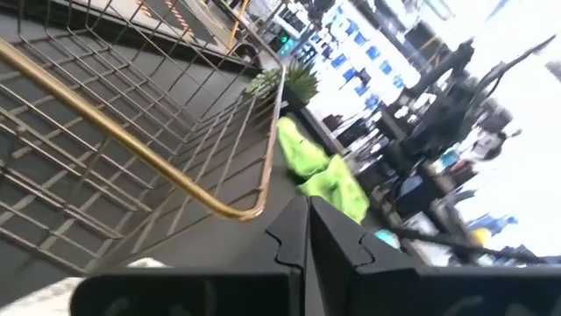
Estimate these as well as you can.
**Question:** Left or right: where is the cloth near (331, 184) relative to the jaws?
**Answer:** right

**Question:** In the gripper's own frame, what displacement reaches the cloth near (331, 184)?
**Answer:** 0.074 metres to the right, 0.153 metres down and 0.357 metres forward

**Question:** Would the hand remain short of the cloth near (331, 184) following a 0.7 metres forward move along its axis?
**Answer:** No

